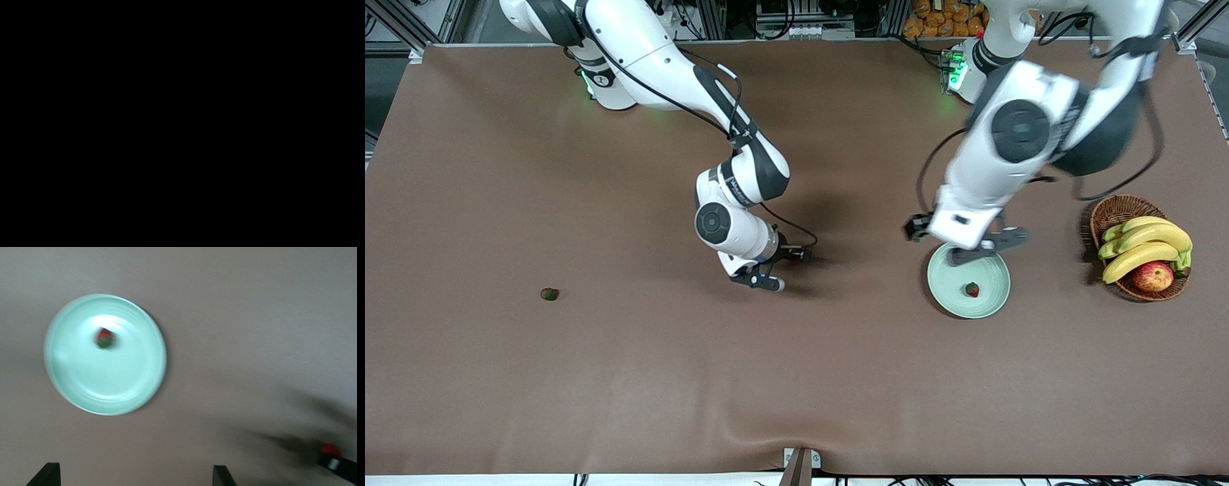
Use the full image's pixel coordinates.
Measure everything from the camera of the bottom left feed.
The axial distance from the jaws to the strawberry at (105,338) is 27 cm.
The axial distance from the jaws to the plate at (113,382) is 29 cm.
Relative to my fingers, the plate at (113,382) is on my left.
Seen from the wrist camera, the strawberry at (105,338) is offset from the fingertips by 7 cm to the left.
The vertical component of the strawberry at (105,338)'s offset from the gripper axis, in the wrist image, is 11 cm up.
